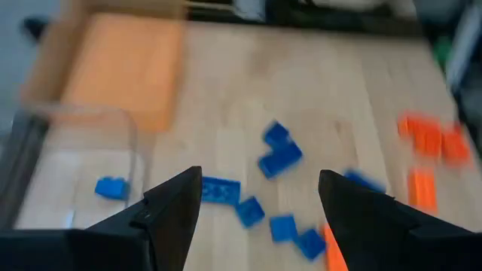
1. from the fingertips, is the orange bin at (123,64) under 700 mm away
yes
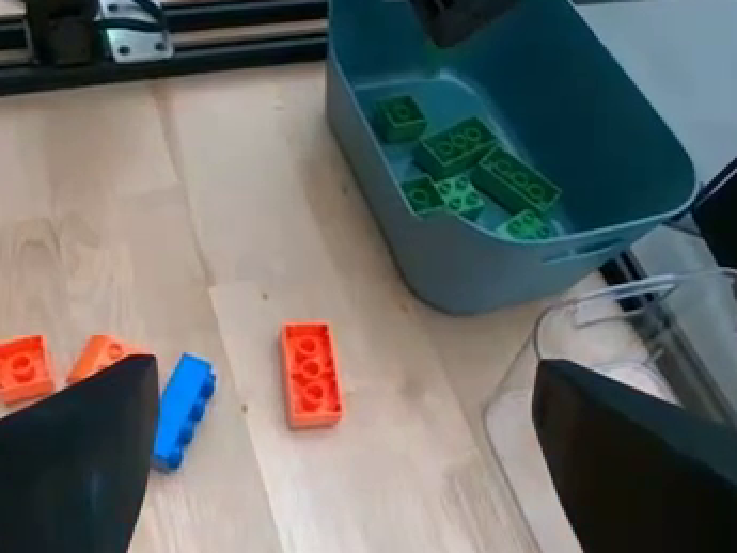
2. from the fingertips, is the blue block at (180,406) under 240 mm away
no
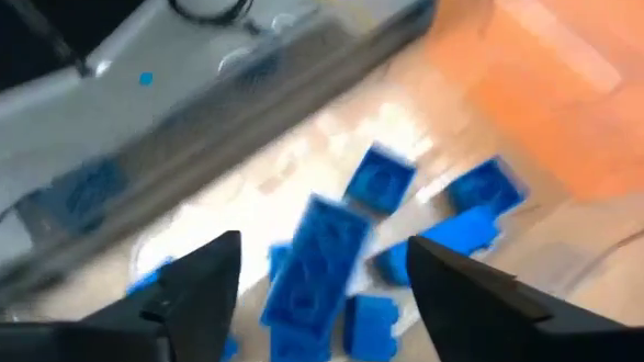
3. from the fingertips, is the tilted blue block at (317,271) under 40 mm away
no
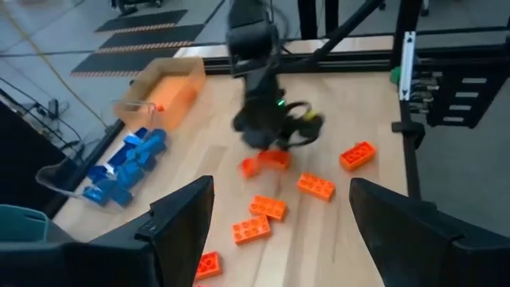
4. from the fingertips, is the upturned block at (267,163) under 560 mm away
yes
